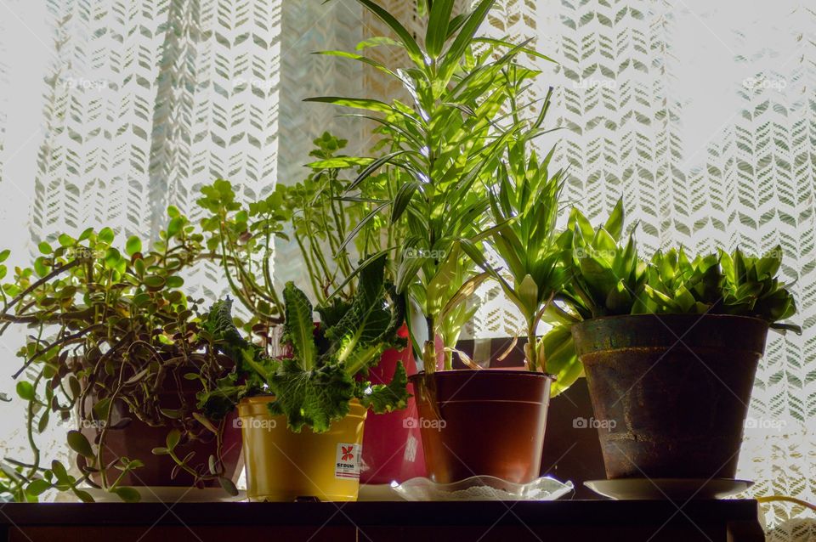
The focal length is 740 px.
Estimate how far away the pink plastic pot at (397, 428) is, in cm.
106.8
